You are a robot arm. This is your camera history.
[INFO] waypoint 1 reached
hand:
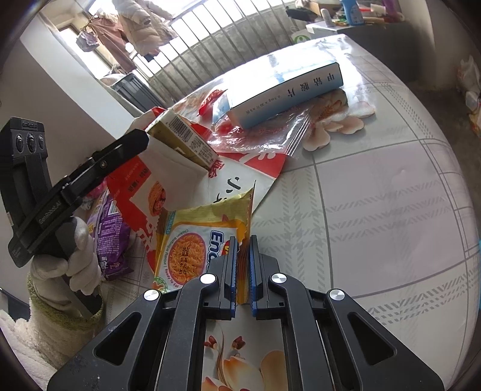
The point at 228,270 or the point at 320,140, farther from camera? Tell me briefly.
The point at 320,140, it's more distant.
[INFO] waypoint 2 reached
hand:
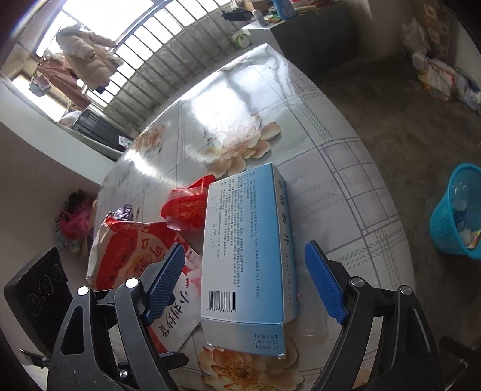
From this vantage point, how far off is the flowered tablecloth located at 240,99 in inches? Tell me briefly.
10.6 inches.
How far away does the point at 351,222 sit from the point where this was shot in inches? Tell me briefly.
The depth is 5.3 inches.
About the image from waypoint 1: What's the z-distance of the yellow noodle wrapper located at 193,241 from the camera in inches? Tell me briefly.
That's 5.4 inches.
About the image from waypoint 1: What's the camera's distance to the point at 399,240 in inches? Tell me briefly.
Looks like 3.3 inches.
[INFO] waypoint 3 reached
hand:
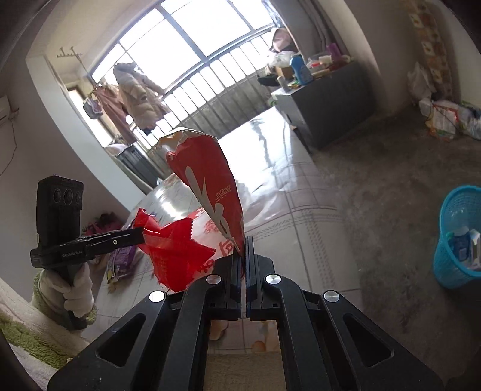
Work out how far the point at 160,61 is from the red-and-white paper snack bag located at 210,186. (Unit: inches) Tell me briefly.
Around 106.7 inches, point to point.
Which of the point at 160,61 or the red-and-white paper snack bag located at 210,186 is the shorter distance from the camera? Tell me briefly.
Looks like the red-and-white paper snack bag located at 210,186.
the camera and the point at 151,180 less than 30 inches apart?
no
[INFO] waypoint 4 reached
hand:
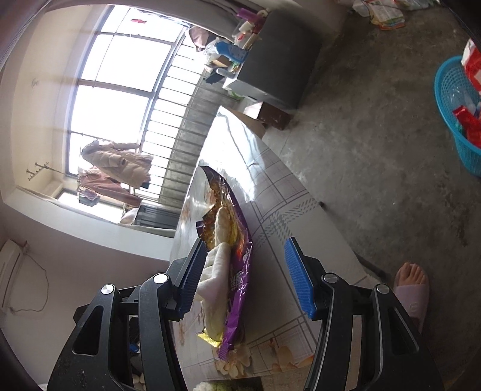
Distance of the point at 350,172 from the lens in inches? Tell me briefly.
The point at 350,172 sits about 22.8 inches away.
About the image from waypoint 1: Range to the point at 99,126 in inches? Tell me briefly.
Approximately 33.0 inches.
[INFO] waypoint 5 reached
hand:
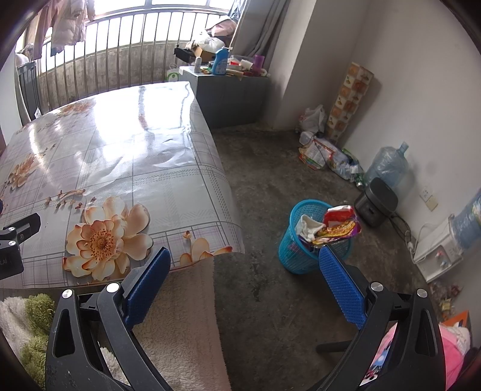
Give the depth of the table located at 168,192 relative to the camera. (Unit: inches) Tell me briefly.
8.0 inches.
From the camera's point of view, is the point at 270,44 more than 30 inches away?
yes
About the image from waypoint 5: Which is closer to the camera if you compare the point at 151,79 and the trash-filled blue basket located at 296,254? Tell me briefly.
The trash-filled blue basket located at 296,254 is nearer.
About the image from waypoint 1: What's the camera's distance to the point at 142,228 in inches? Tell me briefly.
About 6.9 inches from the camera.
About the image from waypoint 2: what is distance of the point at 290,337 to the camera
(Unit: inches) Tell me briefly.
The point at 290,337 sits about 4.7 inches away.
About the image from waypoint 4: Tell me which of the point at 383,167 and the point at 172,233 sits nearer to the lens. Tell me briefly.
I'd say the point at 383,167.
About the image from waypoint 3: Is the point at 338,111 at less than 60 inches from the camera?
yes
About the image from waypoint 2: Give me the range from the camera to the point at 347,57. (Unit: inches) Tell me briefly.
About 29.6 inches.
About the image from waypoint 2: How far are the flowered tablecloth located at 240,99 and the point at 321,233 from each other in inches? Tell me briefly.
Roughly 9.4 inches.
